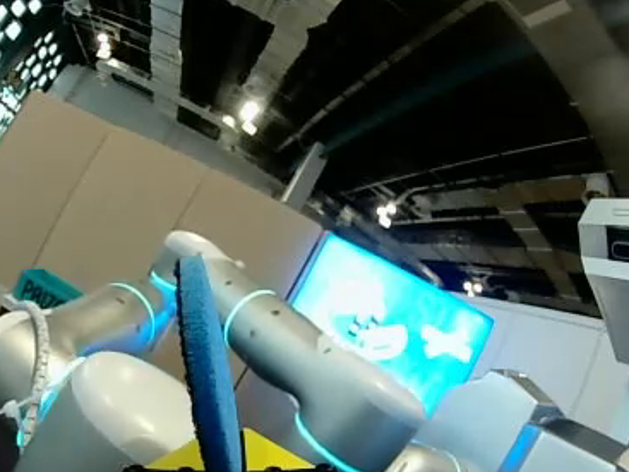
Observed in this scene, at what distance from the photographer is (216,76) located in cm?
663.8

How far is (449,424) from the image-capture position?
506 mm

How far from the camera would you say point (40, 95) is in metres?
1.957

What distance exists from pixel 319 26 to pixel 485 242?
16.516 feet

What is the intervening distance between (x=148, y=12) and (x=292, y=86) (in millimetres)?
3107

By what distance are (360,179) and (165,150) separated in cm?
576.3

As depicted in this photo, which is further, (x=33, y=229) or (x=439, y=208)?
(x=439, y=208)

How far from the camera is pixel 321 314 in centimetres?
193.4

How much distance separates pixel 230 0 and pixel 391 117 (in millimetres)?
2955

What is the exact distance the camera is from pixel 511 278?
708.9cm

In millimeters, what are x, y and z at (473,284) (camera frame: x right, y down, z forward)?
(3732, 955, 7789)

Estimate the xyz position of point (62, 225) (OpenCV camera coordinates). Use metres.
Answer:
(-1.568, -0.118, 1.895)

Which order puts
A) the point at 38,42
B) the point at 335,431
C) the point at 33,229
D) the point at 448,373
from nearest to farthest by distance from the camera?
the point at 335,431, the point at 448,373, the point at 33,229, the point at 38,42

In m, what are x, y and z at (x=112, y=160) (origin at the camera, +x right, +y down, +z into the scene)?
(-1.265, -0.532, 2.047)

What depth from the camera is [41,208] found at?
1.870m

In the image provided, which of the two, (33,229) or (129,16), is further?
(129,16)

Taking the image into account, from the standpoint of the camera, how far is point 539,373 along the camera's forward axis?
1214mm

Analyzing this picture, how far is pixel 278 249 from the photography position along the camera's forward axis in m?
2.182

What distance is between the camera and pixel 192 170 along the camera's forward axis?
2.160m

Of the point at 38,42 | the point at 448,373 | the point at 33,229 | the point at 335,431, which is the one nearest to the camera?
the point at 335,431

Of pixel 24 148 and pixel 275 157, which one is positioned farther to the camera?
pixel 275 157

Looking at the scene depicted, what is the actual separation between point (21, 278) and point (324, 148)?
6259 mm

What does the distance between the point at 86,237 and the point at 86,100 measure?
23.012ft
